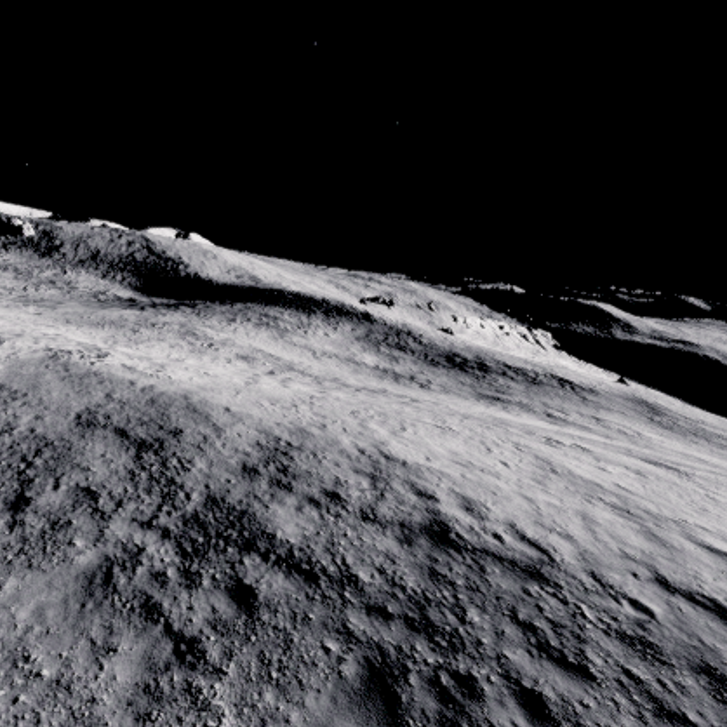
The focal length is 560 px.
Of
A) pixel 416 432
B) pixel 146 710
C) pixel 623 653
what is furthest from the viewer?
pixel 416 432

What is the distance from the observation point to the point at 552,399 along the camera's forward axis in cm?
5633

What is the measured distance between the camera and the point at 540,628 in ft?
29.2

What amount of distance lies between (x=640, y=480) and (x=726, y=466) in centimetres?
2791

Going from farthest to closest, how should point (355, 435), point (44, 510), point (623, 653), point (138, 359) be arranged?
point (138, 359)
point (355, 435)
point (44, 510)
point (623, 653)

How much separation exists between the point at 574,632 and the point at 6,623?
25.4ft

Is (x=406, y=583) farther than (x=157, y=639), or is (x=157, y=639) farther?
(x=406, y=583)

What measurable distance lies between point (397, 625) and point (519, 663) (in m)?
1.73

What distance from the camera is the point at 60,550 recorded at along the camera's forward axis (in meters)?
8.77

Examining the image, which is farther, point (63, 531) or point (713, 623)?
point (713, 623)

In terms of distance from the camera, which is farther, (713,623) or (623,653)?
(713,623)

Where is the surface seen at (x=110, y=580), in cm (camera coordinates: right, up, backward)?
(-349, -295, -840)

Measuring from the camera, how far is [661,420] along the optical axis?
56194 mm

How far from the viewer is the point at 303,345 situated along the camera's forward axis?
6124 cm

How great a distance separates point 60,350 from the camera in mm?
18551

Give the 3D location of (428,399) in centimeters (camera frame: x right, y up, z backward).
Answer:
(492, -242, -4146)

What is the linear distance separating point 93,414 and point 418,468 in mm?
7780

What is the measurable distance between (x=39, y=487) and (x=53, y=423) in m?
2.80

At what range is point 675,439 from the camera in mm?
49001

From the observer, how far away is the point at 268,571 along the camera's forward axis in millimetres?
9192

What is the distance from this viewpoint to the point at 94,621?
766cm

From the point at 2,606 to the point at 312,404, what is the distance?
40.4ft

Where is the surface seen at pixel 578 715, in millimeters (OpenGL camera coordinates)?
(2714, -4336, -7488)
